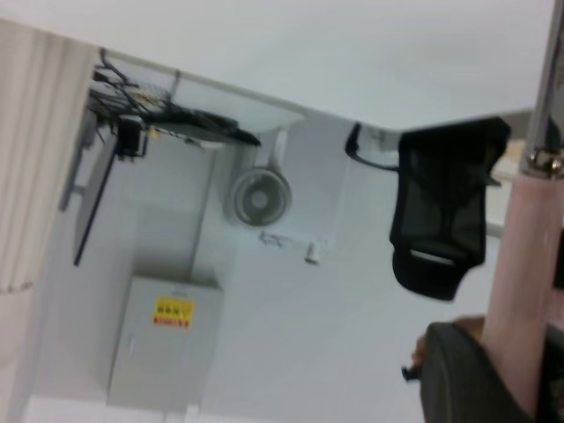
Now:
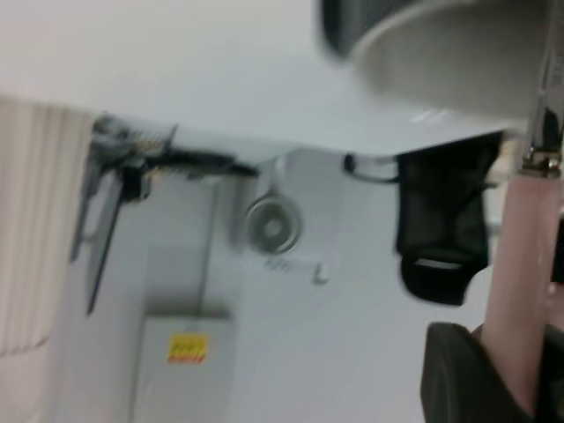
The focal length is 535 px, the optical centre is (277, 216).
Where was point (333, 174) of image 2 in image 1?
[333, 155]
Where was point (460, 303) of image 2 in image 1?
[451, 299]
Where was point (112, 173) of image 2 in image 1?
[108, 126]
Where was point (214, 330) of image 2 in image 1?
[199, 297]
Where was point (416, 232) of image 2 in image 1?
[413, 221]
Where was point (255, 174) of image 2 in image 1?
[254, 143]
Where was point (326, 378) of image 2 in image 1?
[305, 357]
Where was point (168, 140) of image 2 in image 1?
[169, 98]
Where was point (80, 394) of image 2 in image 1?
[58, 346]
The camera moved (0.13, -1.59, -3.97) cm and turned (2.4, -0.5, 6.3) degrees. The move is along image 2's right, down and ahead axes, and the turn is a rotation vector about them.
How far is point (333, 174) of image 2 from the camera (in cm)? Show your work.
Same point in image 1: (333, 155)
Lens distortion: small
With the camera's turn undone = (333, 155) rotated by (-2.4, 0.5, -6.3) degrees = (332, 172)
Shift in y = 172 − 174 = -2 px, too small to triangulate
Depth ≈ 307.3 cm
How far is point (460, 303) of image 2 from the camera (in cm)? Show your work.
Same point in image 1: (451, 299)
Lens distortion: small
With the camera's turn undone = (451, 299) rotated by (-2.4, 0.5, -6.3) degrees = (467, 302)
Shift in x = 467 − 460 = 7 px, too small to triangulate
Depth ≈ 260.5 cm
